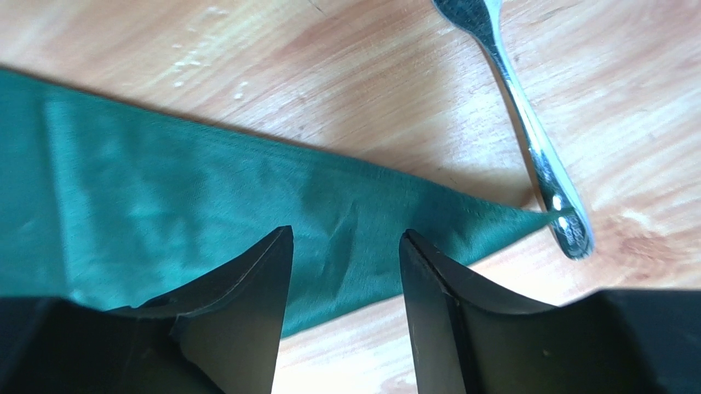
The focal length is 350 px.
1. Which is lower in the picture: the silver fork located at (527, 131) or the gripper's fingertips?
The gripper's fingertips.
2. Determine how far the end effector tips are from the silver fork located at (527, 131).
0.085 meters.
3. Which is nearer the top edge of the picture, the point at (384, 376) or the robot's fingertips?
The robot's fingertips.
